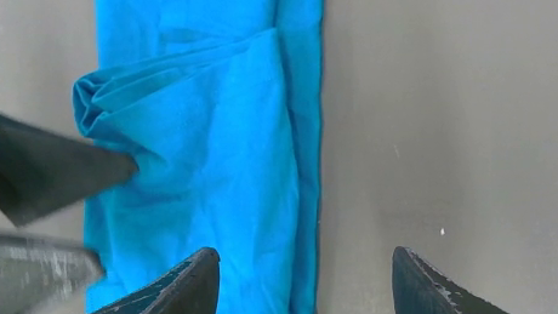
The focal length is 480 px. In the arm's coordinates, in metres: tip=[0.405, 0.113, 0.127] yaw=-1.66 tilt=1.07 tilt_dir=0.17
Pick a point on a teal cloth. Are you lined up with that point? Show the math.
Teal cloth: at (201, 89)
Going straight down, the gripper lands at: (394, 258)
Error right in the image ≈ -0.092 m
Error up in the image ≈ 0.089 m
Image right, in the arm's axes = (cos(yaw), sin(yaw)) = (cos(-1.66), sin(-1.66)) = (-0.089, -0.996)
Image up, in the arm's axes = (-sin(yaw), cos(yaw)) = (0.996, -0.089)
Move = error right · image right + error up · image up = -0.092 · (-0.089, -0.996) + 0.089 · (0.996, -0.089) = (0.097, 0.084) m
Target = tip + move = (0.405, 0.113) + (0.097, 0.084) = (0.502, 0.197) m
Length of the move = √(0.097² + 0.084²) = 0.128 m
Lined up (within 0.02 m)? 0.128 ≥ 0.02, so no
